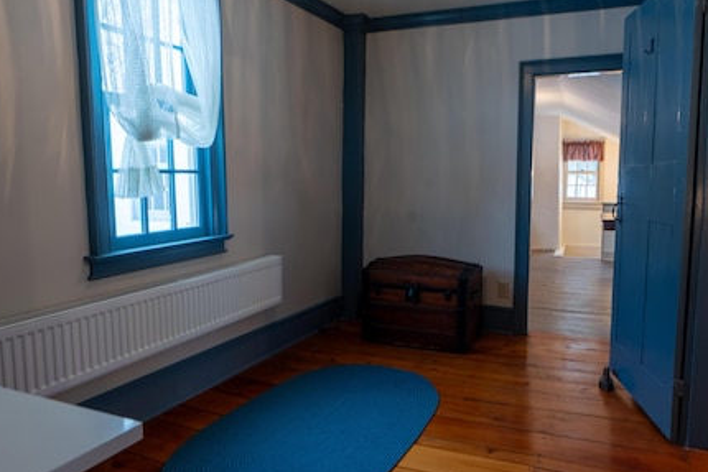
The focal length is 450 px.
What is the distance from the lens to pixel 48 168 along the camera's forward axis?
191cm

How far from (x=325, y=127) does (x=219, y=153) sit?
106cm

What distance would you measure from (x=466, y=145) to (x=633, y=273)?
5.08 ft

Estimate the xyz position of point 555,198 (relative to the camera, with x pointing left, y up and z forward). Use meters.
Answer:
(-3.37, 0.63, 7.09)

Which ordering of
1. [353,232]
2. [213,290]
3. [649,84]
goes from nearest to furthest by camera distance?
[649,84], [213,290], [353,232]

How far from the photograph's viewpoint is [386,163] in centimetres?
361

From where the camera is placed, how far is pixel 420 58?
3.34 meters

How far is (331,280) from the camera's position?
3665mm

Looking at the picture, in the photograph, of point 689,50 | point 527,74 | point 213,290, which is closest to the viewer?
point 689,50

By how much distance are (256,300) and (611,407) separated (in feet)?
6.61

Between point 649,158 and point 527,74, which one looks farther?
point 527,74

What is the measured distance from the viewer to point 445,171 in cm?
341

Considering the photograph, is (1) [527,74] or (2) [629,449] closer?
(2) [629,449]

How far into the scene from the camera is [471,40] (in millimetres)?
3150

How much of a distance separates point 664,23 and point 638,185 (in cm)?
77

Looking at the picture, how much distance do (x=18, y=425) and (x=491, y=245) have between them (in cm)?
296

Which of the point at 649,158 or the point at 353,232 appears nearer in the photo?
the point at 649,158

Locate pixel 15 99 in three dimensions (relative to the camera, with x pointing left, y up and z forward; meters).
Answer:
(1.18, 0.50, 1.79)

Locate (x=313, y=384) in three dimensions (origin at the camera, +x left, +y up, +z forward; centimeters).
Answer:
(20, -80, 264)

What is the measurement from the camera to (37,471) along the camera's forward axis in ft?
2.19

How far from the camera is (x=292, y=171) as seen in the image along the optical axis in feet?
10.4

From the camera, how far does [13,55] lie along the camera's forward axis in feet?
5.80

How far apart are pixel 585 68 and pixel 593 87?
1.93 metres
